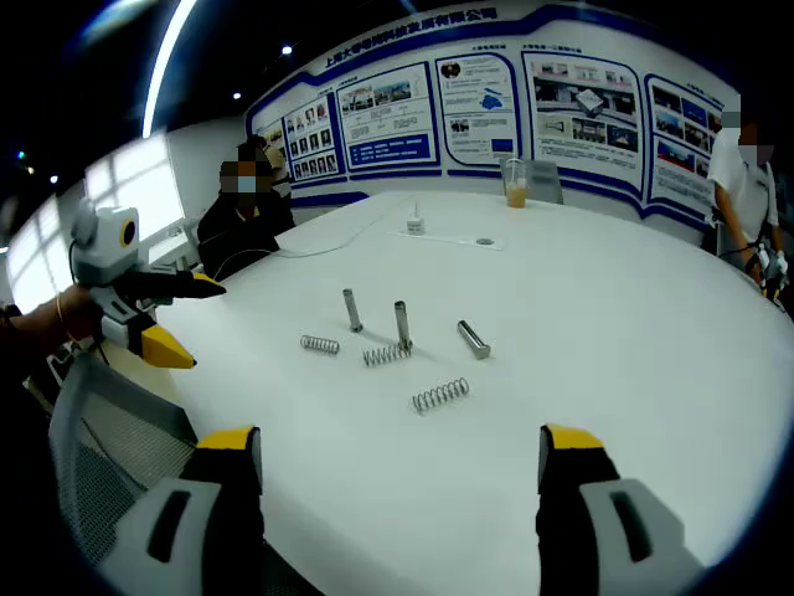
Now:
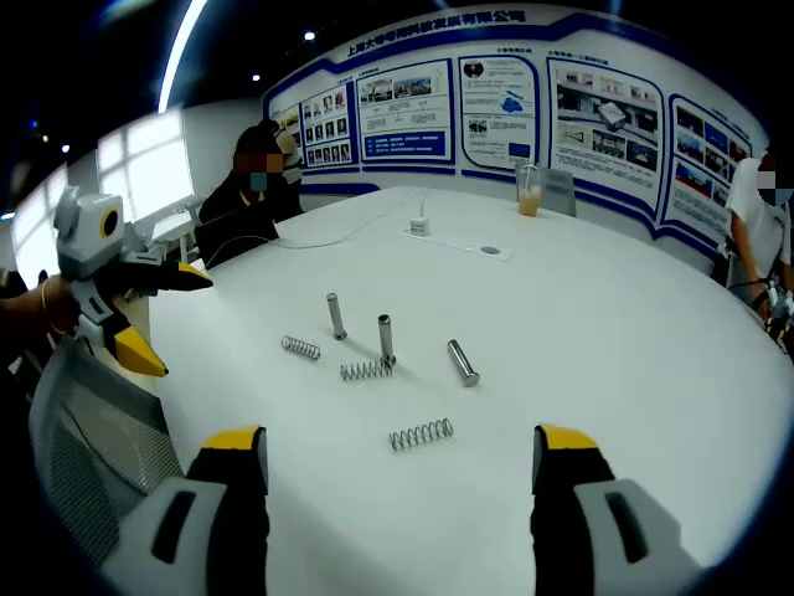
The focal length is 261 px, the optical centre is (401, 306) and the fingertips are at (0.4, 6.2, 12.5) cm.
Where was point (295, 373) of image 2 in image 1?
[315, 368]
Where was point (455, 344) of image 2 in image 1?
[464, 324]
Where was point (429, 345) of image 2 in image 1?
[441, 328]
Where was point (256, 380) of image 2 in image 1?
[279, 378]
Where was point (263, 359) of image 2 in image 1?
[283, 359]
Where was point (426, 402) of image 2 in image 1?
[444, 376]
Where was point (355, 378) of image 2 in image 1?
[377, 362]
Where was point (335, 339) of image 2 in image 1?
[352, 332]
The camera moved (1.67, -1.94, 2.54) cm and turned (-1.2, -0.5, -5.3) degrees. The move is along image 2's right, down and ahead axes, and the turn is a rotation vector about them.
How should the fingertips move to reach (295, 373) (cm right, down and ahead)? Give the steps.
Match in image 1: (315, 368)
Lens distortion: too large to triangulate
Depth ≈ 26.1 cm
Right of the camera ≈ -11.5 cm
Down from the camera ≈ 7.2 cm
From the fingertips = (right, down, depth) - fingertips = (-11.5, 7.2, 26.1) - (0.4, 6.2, 12.5) = (-11.9, 1.0, 13.6) cm
Between the fingers? no
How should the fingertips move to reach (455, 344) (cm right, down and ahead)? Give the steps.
Match in image 1: (464, 324)
Lens distortion: small
With the camera's turn undone = (464, 324) rotated by (1.2, 0.5, 5.3) degrees = (465, 324)
Shift in y = 324 - 344 = -20 px
Pixels from centre = 324 - 306 = 18 px
Depth = (focal length * move down - pixels from centre * move ahead) / shift = (261 * (-1.94) - 18 * 2.54) / (-20) = (-506.34 - 45.72) / (-20) = -552.06 / (-20) = 27.6 cm
Right of the camera = (x - centre x) * depth / focal length = (455 - 401) * 27.6 / 261 = 5.7 cm
Down from the camera = (y - centre y) * depth / focal length = (344 - 306) * 27.6 / 261 = 4.0 cm
From the fingertips = (right, down, depth) - fingertips = (5.7, 4.0, 27.6) - (0.4, 6.2, 12.5) = (5.3, -2.2, 15.1) cm
Between the fingers? no
